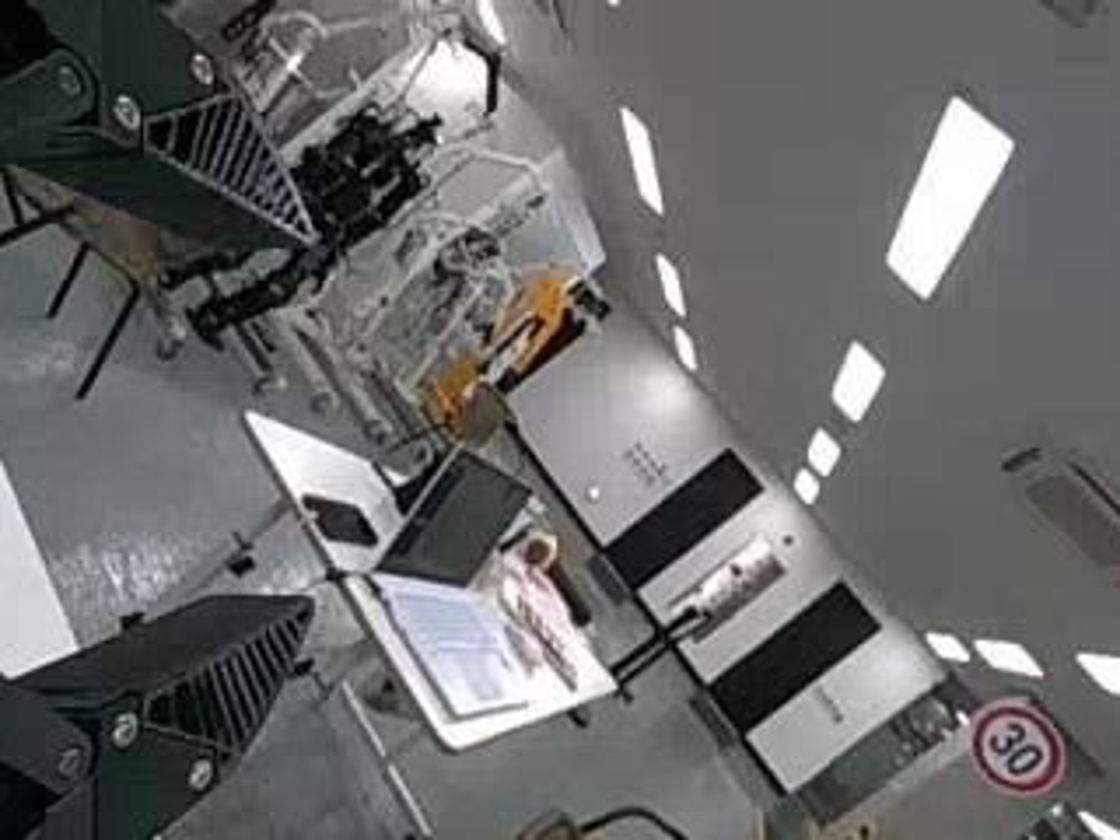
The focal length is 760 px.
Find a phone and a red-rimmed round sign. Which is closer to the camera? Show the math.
Phone: at (344, 526), depth ≈ 114.2 cm
Red-rimmed round sign: at (1020, 750), depth ≈ 400.8 cm
Compare the depths: 114.2 < 400.8
Closer: phone
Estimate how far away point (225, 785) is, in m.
1.623
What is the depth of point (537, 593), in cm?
184.6
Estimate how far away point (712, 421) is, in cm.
894.2
